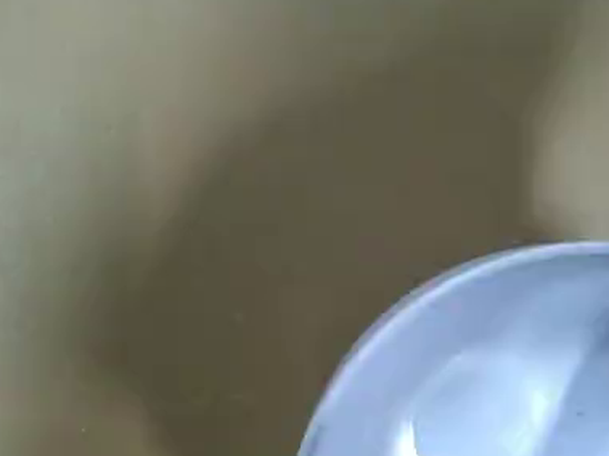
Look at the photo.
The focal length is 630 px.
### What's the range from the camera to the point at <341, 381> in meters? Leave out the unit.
0.126

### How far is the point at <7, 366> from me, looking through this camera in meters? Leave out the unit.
0.184

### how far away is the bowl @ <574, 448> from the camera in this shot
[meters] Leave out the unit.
0.168

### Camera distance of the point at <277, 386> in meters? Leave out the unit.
0.186

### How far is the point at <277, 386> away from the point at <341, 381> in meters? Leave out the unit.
0.064

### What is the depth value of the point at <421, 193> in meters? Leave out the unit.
0.178

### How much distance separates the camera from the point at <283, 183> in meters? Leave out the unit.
0.177

